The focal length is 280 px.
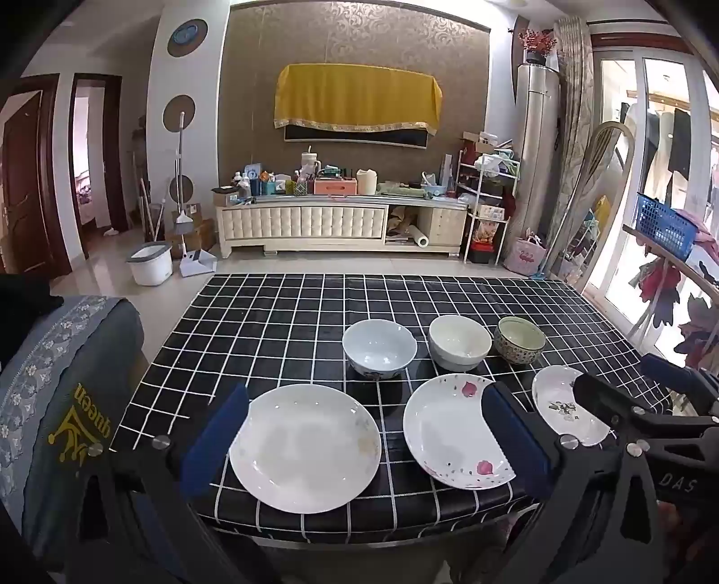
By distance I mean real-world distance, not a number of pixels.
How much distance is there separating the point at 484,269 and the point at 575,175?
1075 millimetres

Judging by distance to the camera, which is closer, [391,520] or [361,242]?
[391,520]

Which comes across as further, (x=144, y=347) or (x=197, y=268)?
(x=197, y=268)

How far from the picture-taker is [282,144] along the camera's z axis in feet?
5.328

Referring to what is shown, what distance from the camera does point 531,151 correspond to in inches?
57.75

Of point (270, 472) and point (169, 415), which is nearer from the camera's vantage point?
point (270, 472)

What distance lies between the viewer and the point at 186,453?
0.063 metres

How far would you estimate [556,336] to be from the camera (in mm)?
506

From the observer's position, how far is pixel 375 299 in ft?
1.917

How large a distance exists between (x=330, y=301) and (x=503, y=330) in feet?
1.142

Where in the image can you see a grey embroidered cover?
(63, 382)

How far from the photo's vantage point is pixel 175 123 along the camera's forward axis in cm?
134.9

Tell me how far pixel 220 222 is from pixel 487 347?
1.682 m

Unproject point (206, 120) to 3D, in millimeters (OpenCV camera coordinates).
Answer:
(-1122, -1290, 1410)

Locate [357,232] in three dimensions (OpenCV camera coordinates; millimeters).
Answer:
(-41, -440, 1710)

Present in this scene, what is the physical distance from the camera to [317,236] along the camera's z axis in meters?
1.687

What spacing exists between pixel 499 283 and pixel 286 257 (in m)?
1.352

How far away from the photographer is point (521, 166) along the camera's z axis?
1562mm
